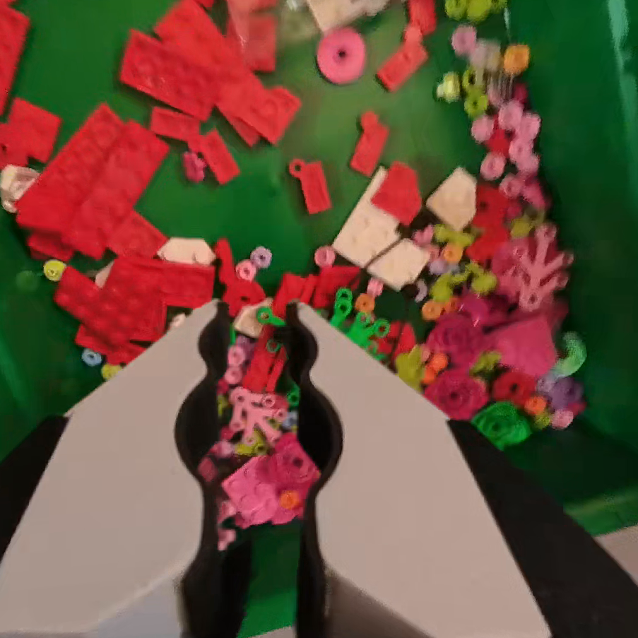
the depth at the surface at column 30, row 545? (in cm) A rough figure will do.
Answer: About 7 centimeters.
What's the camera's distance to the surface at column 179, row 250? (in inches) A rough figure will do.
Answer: I'd estimate 8 inches.
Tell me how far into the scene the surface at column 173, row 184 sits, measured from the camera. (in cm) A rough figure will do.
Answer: 20 centimeters, roughly.
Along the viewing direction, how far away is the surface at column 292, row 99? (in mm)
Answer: I'd estimate 196 millimeters.
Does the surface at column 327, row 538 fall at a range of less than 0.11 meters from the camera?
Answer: yes
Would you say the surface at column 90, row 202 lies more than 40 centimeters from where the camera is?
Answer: no
